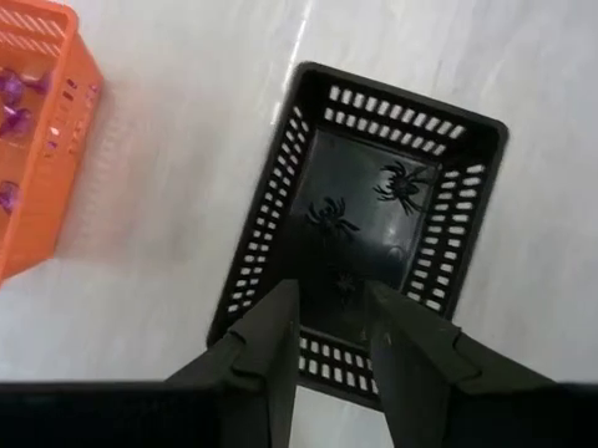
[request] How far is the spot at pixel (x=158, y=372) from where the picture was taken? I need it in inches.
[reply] 9.9
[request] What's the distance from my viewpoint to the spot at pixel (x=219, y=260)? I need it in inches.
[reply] 10.0
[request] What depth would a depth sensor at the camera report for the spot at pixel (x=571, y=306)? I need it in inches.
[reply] 9.8
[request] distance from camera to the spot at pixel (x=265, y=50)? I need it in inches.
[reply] 10.2
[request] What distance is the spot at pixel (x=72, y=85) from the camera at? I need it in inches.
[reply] 8.7
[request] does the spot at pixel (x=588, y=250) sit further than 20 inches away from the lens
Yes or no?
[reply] no
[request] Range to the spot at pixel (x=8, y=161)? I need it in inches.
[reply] 10.0
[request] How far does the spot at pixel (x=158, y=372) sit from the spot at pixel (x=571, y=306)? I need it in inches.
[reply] 10.3
